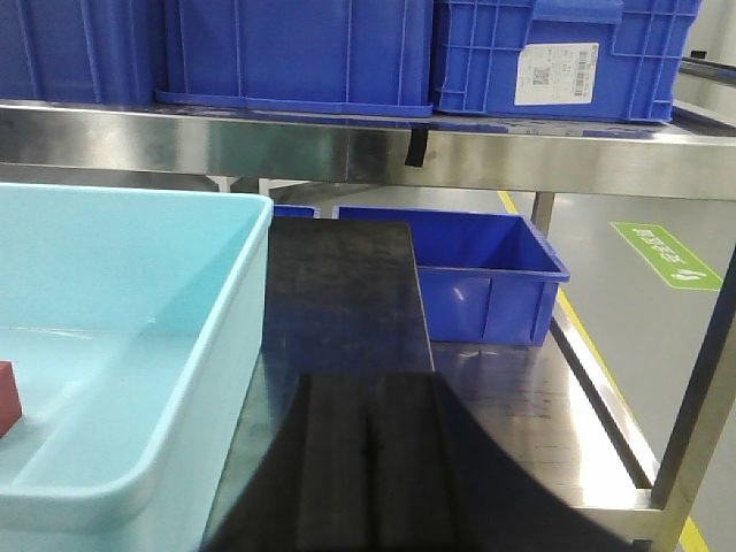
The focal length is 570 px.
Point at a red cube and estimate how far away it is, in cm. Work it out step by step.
Pixel: (12, 413)
Edges: (10, 363), (10, 427)
Size in the image = 427 − 363 = 64 px
Actual size ≈ 3.4 cm
Distance = focal length × actual size / size in the image = 570 × 3.4 / 64 = 30.3 cm
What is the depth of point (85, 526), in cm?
15.3
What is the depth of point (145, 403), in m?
0.314
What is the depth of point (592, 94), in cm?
74.7
